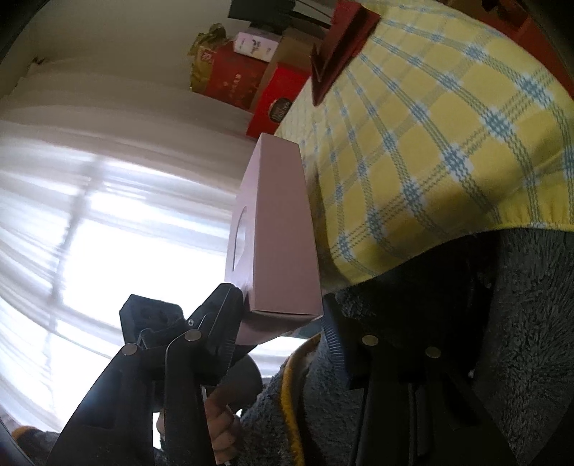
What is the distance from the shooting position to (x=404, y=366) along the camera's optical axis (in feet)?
0.20

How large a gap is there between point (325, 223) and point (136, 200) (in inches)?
27.43

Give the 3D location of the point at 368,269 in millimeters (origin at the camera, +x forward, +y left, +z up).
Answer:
(134, -56, -20)

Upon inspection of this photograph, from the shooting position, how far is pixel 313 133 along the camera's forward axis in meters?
0.26

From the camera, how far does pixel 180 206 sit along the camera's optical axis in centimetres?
67.0

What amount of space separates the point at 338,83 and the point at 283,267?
0.24m

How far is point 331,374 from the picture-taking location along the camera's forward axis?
0.565 feet

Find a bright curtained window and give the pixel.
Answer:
(107, 233)

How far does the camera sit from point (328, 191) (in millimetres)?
189

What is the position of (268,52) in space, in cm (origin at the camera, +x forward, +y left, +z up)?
(58.9, 4.7, 66.8)

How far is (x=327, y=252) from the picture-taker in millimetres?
165

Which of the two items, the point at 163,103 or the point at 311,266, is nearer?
the point at 311,266

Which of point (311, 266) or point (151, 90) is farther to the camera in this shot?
point (151, 90)

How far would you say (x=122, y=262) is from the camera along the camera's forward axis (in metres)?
0.60

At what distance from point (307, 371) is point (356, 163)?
0.21 metres

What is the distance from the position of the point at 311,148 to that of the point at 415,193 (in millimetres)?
188

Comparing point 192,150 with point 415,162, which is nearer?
point 415,162

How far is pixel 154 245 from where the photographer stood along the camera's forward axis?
650mm
